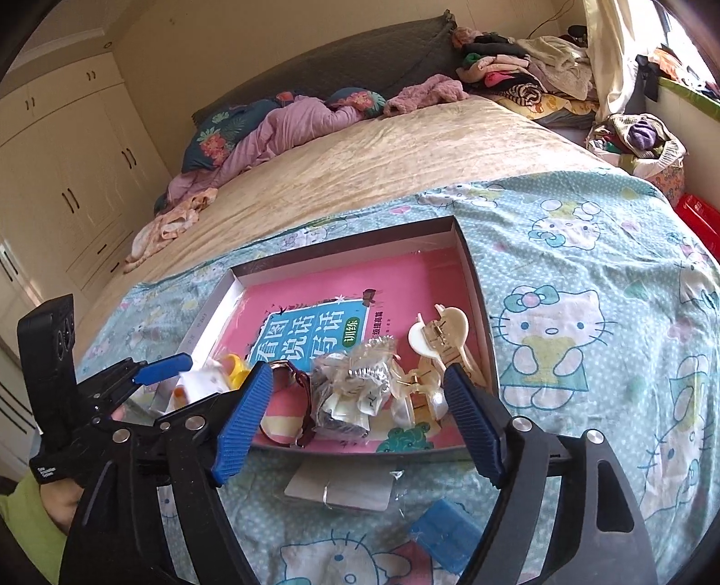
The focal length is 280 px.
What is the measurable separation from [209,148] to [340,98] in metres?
0.735

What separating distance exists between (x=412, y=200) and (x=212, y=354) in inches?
13.74

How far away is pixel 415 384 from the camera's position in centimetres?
16.2

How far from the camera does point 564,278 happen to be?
0.663 feet

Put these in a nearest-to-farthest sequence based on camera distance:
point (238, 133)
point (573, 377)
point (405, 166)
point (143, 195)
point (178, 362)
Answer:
point (573, 377)
point (178, 362)
point (405, 166)
point (238, 133)
point (143, 195)

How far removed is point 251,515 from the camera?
15.1cm

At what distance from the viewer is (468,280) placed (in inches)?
9.32

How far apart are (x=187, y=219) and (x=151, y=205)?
181.1 centimetres

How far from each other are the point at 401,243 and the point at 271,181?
737 millimetres

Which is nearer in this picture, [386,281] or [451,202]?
[386,281]

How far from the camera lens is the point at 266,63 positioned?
1.565m

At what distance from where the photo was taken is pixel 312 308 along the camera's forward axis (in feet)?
0.962

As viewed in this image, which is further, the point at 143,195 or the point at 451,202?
the point at 143,195

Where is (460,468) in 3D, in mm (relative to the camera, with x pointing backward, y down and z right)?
(-140, 108, 62)

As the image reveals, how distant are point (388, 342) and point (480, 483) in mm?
117

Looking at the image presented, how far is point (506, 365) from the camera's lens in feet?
0.577

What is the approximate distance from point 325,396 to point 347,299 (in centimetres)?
13.3

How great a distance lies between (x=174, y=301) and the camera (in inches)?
17.60

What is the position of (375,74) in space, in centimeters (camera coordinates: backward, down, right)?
(-143.8, -143.9, 10.4)

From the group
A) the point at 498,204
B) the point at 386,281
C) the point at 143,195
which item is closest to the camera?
the point at 386,281

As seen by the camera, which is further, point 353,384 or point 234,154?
point 234,154

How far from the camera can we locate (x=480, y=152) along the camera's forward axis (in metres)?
0.502

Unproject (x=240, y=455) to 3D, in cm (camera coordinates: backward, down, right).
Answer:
(-7.4, 5.3, -3.9)
